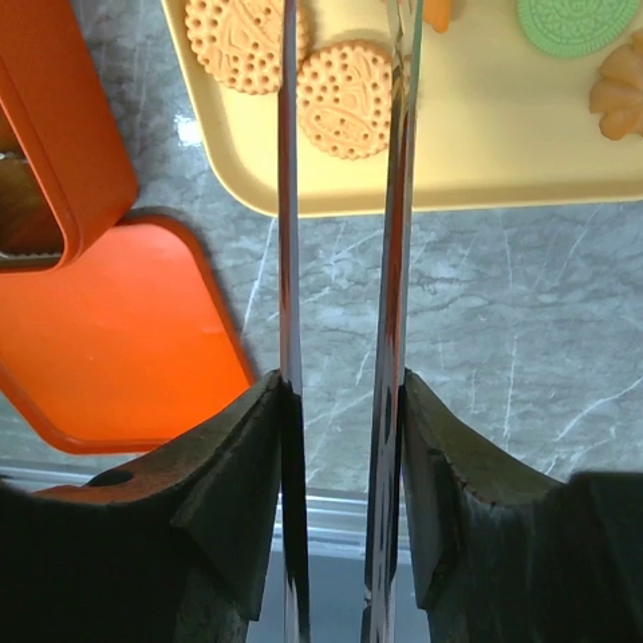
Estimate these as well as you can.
**Suppose a fan blew on the orange-red lid at pixel x=114, y=351 from the side that faces away from the centre of the picture. Which way would it get pushed, right or left?**
Right

**Sweeping a sheet leftward across the whole view, which ends up covered last: the orange-red lid at pixel x=114, y=351 or the green cookie at pixel x=567, y=27?**
The orange-red lid

**Which of the green cookie at pixel x=567, y=27 or the orange-red lid at pixel x=114, y=351 sits with a smaller gap to the image's upper border?**
The green cookie

**In 'the orange-red lid at pixel x=114, y=351 is ___ the camera than the green cookie at pixel x=567, y=27', which phrase, farther from or closer to, would make the sentence right?**
Farther from

**In a vertically flipped version of this photo, is the green cookie at pixel x=567, y=27 on the left or right?**
Right

**To touch the orange-red lid at pixel x=114, y=351, would the camera have to travel farther than the green cookie at pixel x=567, y=27 is from it?**
Yes

